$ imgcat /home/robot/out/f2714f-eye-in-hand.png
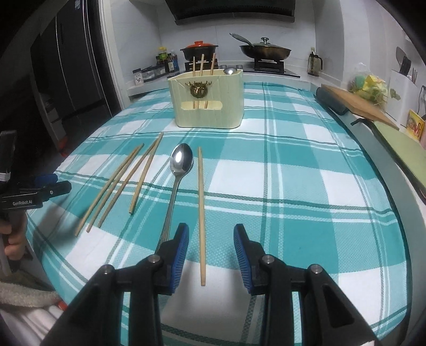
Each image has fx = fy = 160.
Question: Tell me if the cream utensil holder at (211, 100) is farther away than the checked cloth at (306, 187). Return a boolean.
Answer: True

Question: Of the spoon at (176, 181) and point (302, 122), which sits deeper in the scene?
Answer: Point (302, 122).

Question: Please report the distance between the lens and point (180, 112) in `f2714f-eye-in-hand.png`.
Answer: About 350 mm.

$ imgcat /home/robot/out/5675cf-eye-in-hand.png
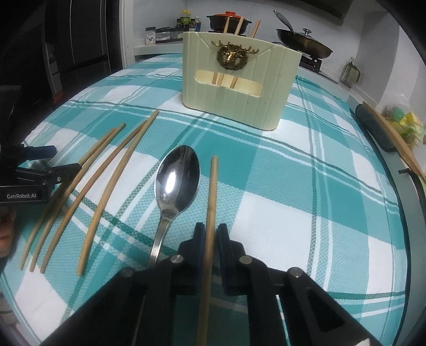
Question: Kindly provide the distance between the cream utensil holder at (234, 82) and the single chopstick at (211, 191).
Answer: About 144 mm.

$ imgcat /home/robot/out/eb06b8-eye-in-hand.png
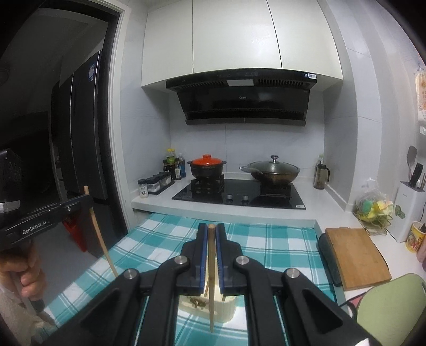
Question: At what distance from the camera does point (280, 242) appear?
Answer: About 600 mm.

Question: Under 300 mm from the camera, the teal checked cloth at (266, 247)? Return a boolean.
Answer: False

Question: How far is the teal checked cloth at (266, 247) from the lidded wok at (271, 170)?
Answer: About 425 mm.

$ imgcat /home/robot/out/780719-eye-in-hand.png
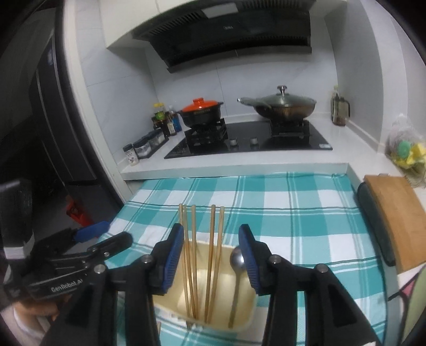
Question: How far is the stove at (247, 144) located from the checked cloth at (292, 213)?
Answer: About 374 mm.

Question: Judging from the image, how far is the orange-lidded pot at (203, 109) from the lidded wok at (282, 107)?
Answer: About 359 mm.

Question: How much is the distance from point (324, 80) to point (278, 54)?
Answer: About 325 mm.

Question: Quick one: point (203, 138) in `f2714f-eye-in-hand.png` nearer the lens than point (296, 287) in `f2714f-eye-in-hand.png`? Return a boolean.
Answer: False

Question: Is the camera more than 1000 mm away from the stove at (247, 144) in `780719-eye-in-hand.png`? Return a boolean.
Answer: False

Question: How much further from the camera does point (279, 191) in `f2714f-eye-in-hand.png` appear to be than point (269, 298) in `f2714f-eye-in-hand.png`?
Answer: About 161 mm.

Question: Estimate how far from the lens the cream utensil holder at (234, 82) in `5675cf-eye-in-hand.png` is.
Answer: About 178 mm.

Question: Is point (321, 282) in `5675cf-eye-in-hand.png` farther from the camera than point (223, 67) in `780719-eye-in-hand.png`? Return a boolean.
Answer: False

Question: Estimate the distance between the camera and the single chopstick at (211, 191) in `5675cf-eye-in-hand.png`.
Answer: About 145 mm.

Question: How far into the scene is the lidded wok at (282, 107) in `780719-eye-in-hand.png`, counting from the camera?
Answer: About 542 mm.

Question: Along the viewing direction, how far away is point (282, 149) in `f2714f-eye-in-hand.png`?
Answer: About 276 mm.

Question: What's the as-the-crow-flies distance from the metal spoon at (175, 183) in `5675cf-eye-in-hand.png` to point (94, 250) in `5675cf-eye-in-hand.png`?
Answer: About 92 mm.

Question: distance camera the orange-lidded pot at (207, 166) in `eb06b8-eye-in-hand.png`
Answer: About 964 mm.

